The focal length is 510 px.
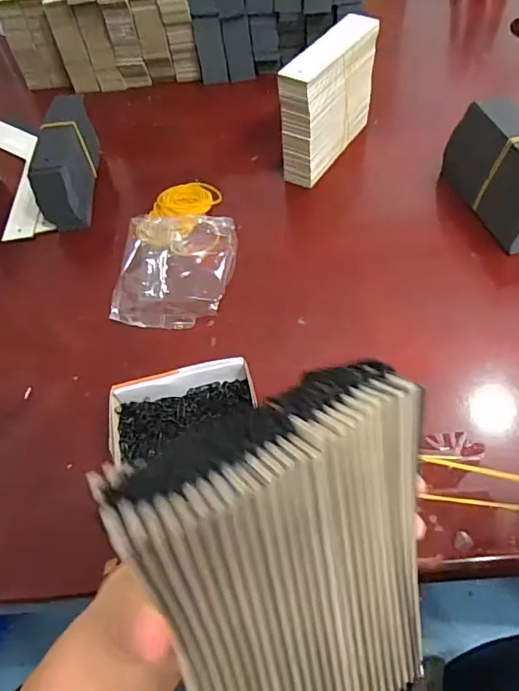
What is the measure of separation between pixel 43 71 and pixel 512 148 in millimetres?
576

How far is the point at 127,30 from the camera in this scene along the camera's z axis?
59.5cm

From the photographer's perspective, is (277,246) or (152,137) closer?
(277,246)

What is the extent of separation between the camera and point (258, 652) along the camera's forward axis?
188 millimetres

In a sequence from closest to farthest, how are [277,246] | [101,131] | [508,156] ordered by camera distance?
[508,156], [277,246], [101,131]

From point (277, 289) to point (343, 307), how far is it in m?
0.059

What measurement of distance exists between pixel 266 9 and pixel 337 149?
208 mm

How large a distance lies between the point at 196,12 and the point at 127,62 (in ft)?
0.349

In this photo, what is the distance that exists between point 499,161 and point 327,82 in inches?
6.58

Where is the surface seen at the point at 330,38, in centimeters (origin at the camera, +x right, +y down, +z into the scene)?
(6.5, -28.4, 46.5)

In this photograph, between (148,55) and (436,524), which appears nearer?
(436,524)

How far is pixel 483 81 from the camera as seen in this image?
1.097 metres

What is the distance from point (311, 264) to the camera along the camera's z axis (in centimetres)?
46.2

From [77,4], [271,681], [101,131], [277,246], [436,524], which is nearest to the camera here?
[271,681]

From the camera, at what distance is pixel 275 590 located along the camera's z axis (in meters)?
0.181

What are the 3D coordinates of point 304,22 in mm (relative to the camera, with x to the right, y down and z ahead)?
(53, -376, 587)

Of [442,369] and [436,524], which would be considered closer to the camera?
[436,524]

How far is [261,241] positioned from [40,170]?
0.698ft

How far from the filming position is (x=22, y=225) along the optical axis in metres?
0.509

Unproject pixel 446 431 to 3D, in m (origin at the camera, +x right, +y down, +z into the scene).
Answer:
(0.131, 0.060, 0.354)

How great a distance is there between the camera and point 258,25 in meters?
0.595

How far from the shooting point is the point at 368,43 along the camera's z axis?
48.7cm

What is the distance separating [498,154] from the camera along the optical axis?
0.426 m
